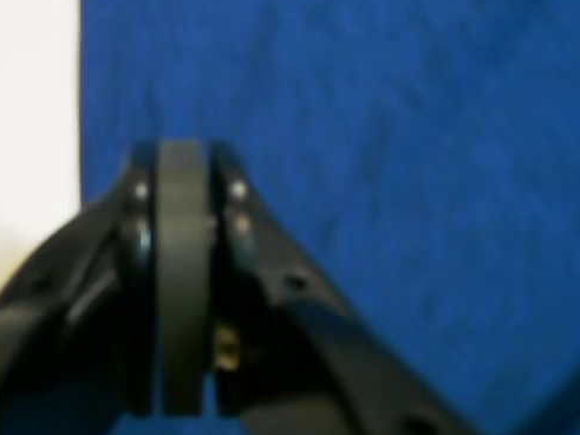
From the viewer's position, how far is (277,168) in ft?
0.619

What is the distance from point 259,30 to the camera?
7.76 inches

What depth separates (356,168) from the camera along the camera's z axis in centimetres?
19.2

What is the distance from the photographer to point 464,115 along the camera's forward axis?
20.0 cm

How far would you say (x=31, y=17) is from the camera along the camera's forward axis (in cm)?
18.4

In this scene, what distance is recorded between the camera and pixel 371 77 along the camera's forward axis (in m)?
0.199

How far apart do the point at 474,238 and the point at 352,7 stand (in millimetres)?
78

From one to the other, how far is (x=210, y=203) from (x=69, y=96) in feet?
0.304

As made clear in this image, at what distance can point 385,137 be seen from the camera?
0.640ft

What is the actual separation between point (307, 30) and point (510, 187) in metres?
0.075

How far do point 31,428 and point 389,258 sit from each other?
0.435 ft

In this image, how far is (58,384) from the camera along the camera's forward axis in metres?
0.076

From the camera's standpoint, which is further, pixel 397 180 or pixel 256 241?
pixel 397 180

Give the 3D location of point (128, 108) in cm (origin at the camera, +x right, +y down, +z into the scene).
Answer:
(-4.8, -3.2, 18.3)

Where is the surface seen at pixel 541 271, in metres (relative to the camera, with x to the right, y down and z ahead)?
(0.067, 0.015, 0.190)

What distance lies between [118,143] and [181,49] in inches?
1.37

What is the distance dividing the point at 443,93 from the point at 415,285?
58 mm

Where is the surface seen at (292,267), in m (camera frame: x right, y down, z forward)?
(0.000, 0.007, 0.090)

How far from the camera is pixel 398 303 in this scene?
0.609ft

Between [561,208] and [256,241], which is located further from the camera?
[561,208]

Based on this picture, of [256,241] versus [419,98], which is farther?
[419,98]
